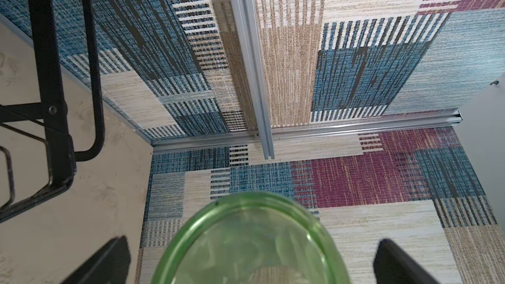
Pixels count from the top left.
Ignoring left-right and up-down, how far ahead of the fingers along the gripper's axis is the dish rack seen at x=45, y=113? Tell me briefly. It's 4.3in.
How far must the arm move sideways so the gripper is aligned with the dish rack? Tell me briefly. Should be 6.0in left.
